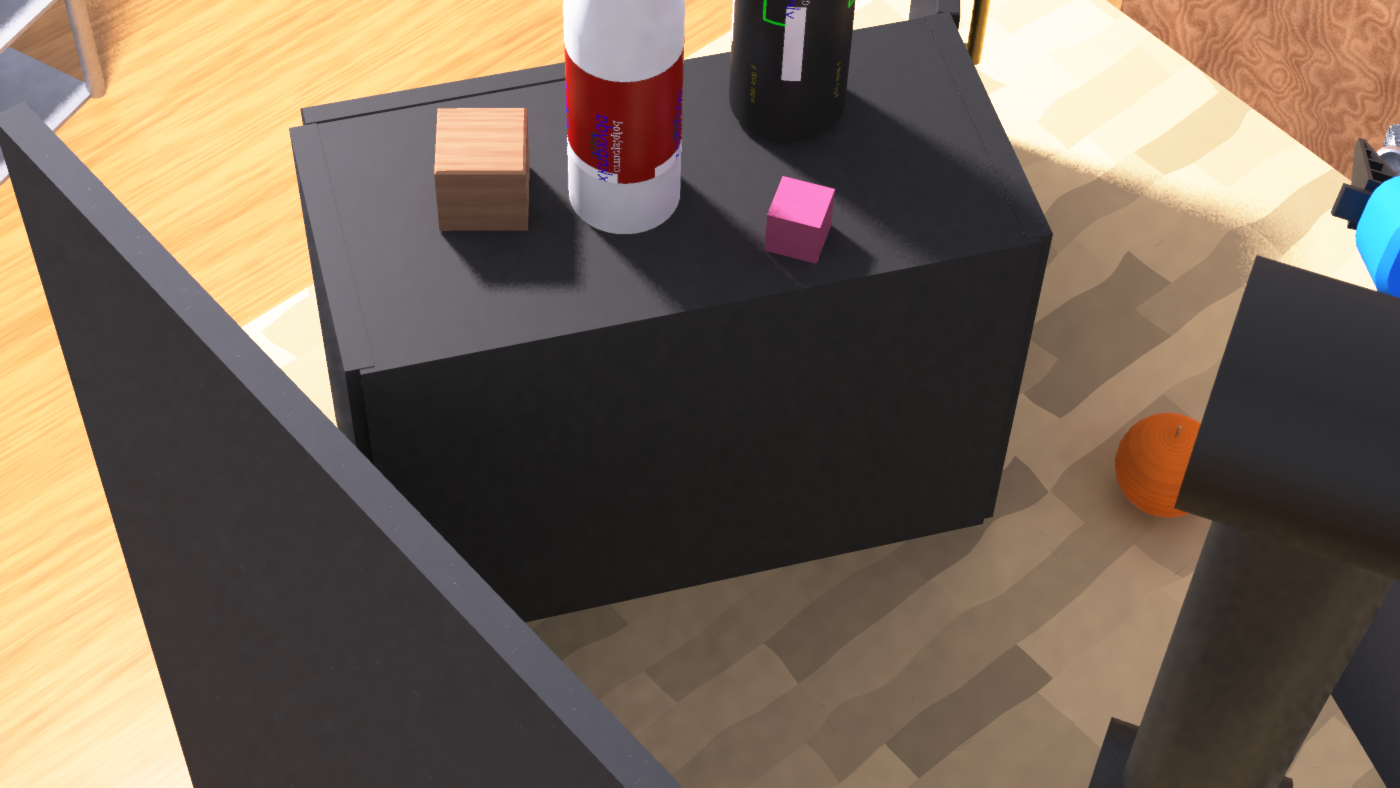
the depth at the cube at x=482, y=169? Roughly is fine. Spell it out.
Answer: One hundred twenty-six centimetres.
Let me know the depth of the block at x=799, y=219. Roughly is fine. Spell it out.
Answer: One hundred twenty-seven centimetres.
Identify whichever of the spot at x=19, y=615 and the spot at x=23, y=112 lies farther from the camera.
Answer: The spot at x=19, y=615.
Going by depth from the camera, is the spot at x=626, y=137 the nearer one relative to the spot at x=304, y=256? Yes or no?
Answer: Yes.
